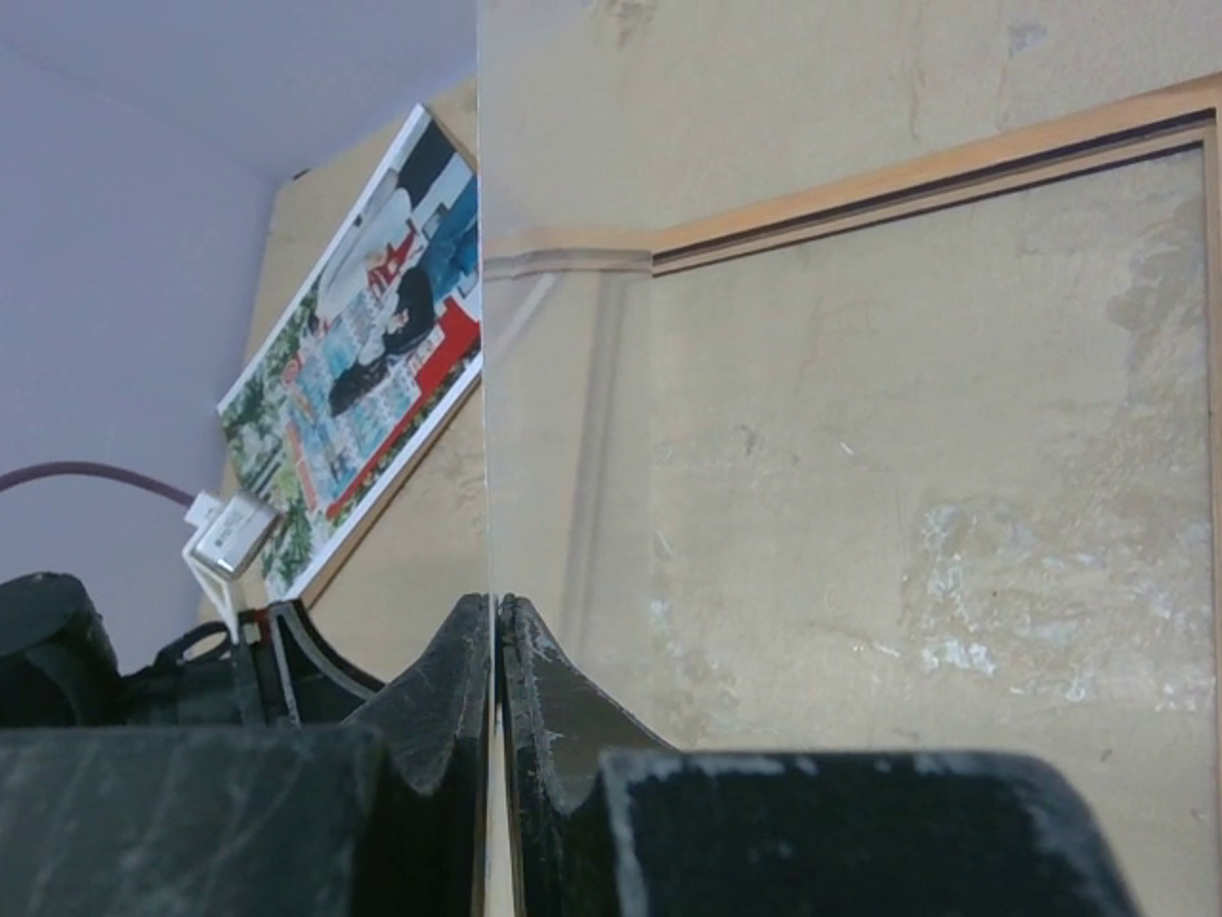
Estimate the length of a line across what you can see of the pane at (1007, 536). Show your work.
Physical size ≈ 24.7 cm
Endpoints: (653, 544), (1209, 533)
Size in the image = √((1209 - 653)² + (544 - 533)²) = 556 px
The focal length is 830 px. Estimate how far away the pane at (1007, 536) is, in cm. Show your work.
Depth = focal length · physical size / size in the image = 830 · 24.7 / 556 = 36.9 cm
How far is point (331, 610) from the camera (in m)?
0.693
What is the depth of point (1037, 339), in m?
0.360
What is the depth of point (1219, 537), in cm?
30.2
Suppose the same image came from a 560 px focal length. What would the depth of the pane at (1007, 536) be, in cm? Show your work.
Depth = focal length · physical size / size in the image = 560 · 24.7 / 556 = 24.9 cm
